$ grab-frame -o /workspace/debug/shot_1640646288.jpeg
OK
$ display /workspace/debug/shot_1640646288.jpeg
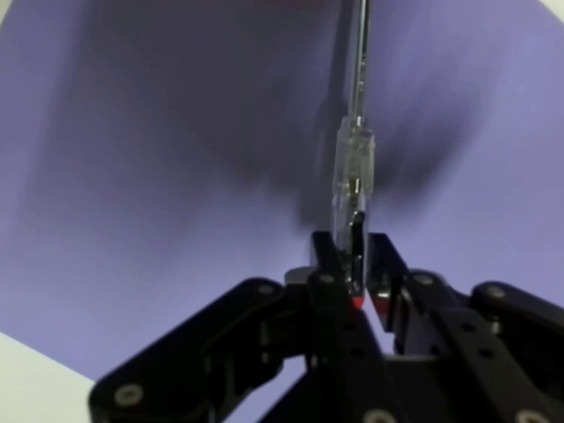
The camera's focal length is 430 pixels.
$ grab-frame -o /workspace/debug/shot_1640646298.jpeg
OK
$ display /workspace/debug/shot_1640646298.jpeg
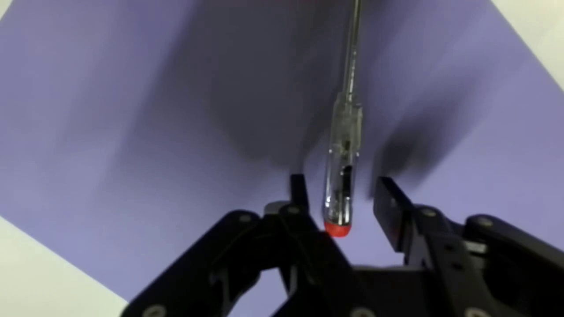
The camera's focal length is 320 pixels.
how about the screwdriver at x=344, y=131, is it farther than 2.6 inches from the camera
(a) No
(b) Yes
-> (b)
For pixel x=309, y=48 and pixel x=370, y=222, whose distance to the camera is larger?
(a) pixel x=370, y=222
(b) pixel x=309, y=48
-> (a)
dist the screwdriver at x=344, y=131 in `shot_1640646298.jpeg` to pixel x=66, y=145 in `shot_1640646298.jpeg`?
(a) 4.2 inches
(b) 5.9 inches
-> (b)
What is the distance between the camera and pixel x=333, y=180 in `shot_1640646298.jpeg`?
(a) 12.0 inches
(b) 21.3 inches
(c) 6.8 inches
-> (c)
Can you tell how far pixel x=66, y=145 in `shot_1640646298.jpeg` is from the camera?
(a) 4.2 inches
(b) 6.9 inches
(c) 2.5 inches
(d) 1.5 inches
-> (b)
